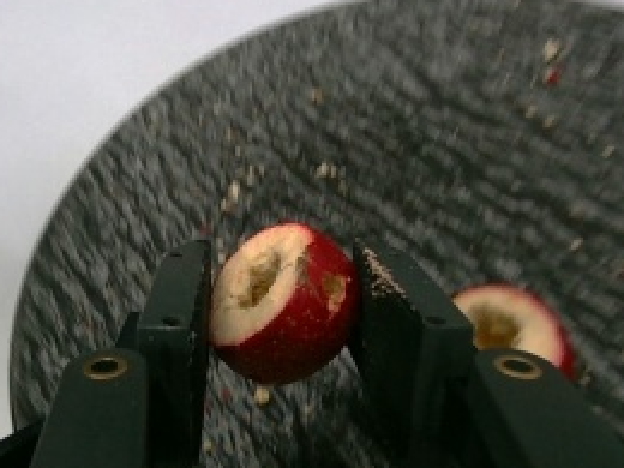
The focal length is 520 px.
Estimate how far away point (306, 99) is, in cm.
18.6
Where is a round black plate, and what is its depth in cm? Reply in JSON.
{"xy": [502, 130], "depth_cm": 15.2}
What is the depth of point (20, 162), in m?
0.254
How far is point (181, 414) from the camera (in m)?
0.073
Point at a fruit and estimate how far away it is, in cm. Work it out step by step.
Location: (286, 286)
Edge pixels: (226, 363), (340, 249)
Apparent size = sqrt((340 - 226)^2 + (363 - 249)^2) = 161 px
Real size: about 2.8 cm
Depth = focal length * real size / apparent size = 520 * 2.8 / 161 = 9.0 cm
